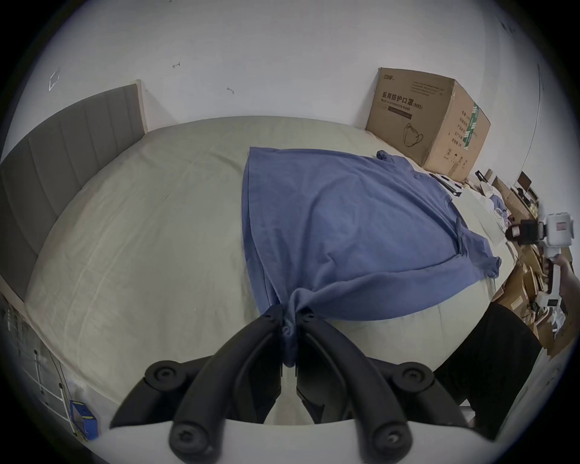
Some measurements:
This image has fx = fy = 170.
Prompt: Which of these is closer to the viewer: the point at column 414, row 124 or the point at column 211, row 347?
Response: The point at column 211, row 347

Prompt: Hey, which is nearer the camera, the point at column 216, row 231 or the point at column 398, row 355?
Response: The point at column 398, row 355

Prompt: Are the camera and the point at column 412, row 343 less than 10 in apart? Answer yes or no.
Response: Yes

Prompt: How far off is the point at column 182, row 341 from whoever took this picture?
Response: Roughly 5.1 in

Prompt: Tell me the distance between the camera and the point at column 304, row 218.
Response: Roughly 9.8 in

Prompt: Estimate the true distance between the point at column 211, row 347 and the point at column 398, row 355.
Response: Roughly 8.0 in

